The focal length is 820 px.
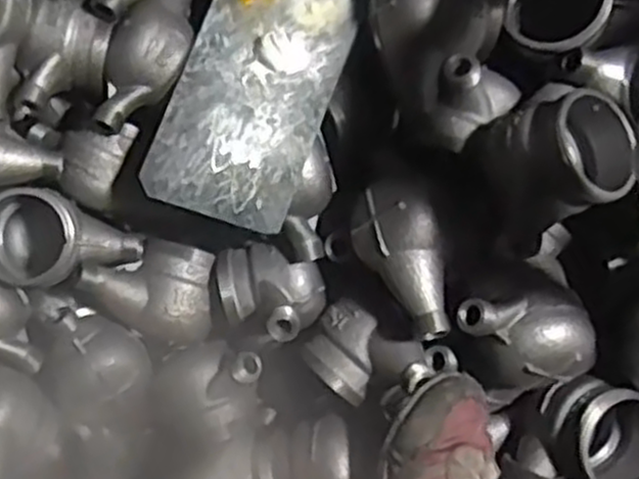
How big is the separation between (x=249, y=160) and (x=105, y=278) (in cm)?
16.0

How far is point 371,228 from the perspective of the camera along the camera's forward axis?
0.61 m

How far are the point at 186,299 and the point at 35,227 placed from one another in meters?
0.16

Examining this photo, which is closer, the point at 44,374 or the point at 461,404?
the point at 461,404

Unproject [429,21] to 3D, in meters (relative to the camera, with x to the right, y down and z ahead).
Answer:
(0.076, -0.154, 0.588)

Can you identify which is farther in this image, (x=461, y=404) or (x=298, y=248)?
(x=298, y=248)

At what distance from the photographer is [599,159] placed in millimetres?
607

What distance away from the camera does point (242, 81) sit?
62.6 centimetres

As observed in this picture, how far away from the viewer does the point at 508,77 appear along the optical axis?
65.4 centimetres

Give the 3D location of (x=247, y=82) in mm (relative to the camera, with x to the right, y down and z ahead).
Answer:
(-56, -122, 626)

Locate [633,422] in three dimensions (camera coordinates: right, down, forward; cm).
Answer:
(23.5, 13.9, 65.4)

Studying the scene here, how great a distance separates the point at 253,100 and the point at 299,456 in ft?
0.90

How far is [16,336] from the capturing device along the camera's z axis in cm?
66.0

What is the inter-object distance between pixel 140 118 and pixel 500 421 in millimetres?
387

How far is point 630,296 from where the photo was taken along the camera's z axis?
642 mm

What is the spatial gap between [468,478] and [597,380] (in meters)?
0.15

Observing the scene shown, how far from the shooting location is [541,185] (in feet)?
1.87

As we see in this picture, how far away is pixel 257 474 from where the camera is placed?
646mm

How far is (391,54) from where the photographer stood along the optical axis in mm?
607

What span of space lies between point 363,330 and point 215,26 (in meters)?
0.27
